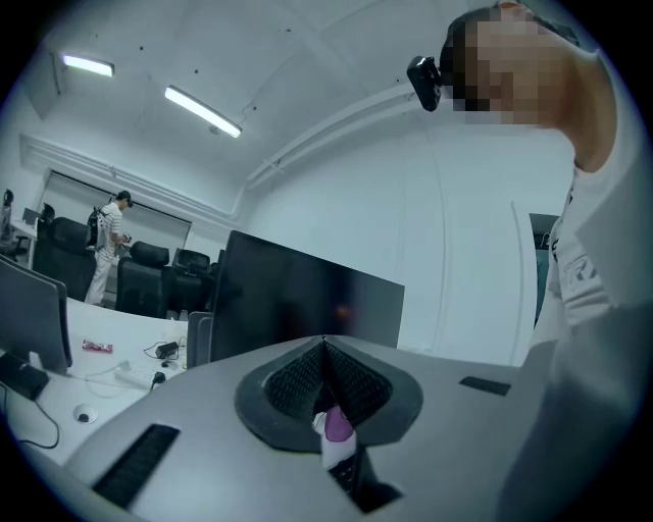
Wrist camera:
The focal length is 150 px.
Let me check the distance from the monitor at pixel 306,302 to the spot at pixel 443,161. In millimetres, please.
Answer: ~1563 mm
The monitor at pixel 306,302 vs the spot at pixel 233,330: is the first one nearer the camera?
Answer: no
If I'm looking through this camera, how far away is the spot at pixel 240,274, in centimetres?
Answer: ~20.7 cm
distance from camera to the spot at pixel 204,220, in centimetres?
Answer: ~266.1 cm
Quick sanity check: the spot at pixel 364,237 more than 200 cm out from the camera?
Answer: no
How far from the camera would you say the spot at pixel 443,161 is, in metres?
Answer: ~0.987 m
